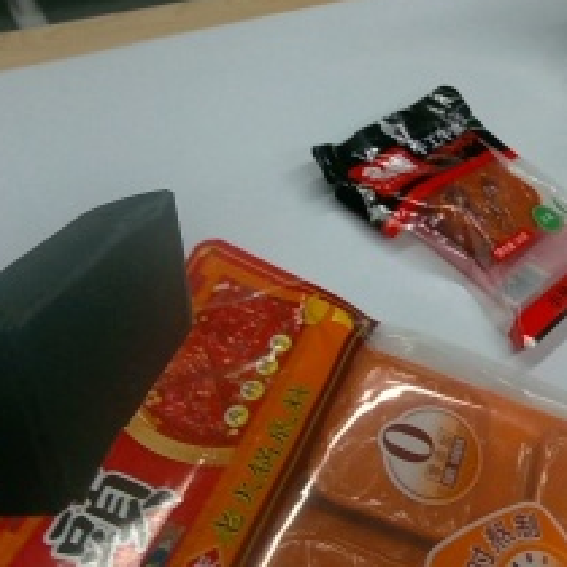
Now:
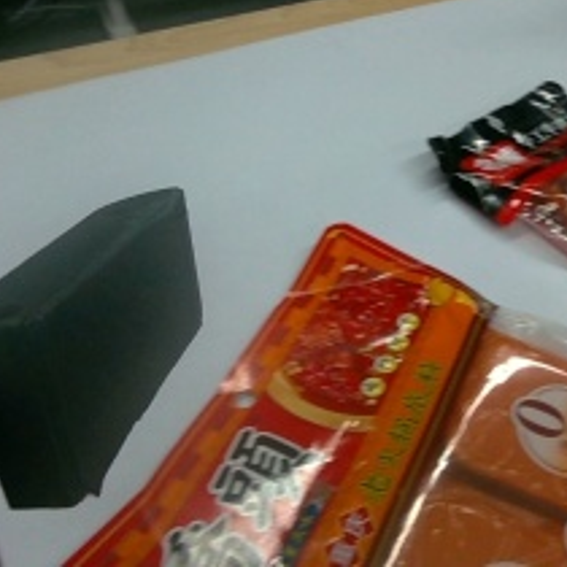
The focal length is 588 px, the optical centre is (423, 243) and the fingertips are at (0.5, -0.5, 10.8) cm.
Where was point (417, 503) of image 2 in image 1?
[272, 542]
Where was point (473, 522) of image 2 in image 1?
[330, 559]
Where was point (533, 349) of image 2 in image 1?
[408, 368]
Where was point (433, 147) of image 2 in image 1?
[318, 155]
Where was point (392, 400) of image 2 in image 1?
[256, 430]
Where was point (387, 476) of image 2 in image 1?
[242, 514]
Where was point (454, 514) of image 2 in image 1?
[311, 551]
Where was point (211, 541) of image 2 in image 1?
out of view
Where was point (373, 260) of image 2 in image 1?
[247, 278]
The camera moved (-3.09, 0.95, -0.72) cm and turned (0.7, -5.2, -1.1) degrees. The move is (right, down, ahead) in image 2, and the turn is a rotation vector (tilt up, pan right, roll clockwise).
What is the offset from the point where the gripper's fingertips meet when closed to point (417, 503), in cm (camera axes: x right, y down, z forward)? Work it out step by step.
In image 1: (272, 542)
Lens distortion: small
Corrected for the turn = (272, 542) rotated by (-0.7, 5.2, 1.1) degrees = (321, 543)
Shift in x = 321 − 417 = -96 px
Pixels from centre = 321 − 423 = -102 px
Depth = (focal length × move right − pixels from centre × move ahead) / shift = (588 × (-3.09) − (-102) × (-0.72)) / (-96) = (-1816.92 − 73.44) / (-96) = -1890.36 / (-96) = 19.7 cm
Right of the camera = (x − centre x) × depth / focal length = (417 − 423) × 19.7 / 588 = -0.2 cm
Down from the camera = (y − centre y) × depth / focal length = (503 − 243) × 19.7 / 588 = 8.7 cm
From the fingertips = (right, down, depth) − fingertips = (-0.2, 8.7, 19.7) − (0.5, -0.5, 10.8) = (-0.7, 9.2, 8.9) cm
If I closed now, would that point be between the fingertips? no
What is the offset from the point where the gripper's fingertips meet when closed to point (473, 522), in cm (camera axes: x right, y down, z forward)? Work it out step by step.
In image 1: (330, 559)
Lens distortion: small
Corrected for the turn = (330, 559) rotated by (-0.7, 5.2, 1.1) degrees = (378, 564)
Shift in x = 378 − 473 = -95 px
Pixels from centre = 378 − 423 = -45 px
Depth = (focal length × move right − pixels from centre × move ahead) / shift = (588 × (-3.09) − (-45) × (-0.72)) / (-95) = (-1816.92 − 32.4) / (-95) = -1849.32 / (-95) = 19.5 cm
Right of the camera = (x − centre x) × depth / focal length = (473 − 423) × 19.5 / 588 = 1.7 cm
Down from the camera = (y − centre y) × depth / focal length = (522 − 243) × 19.5 / 588 = 9.3 cm
From the fingertips = (right, down, depth) − fingertips = (1.7, 9.3, 19.5) − (0.5, -0.5, 10.8) = (1.2, 9.8, 8.7) cm
If I closed now, would that point be between the fingertips? no
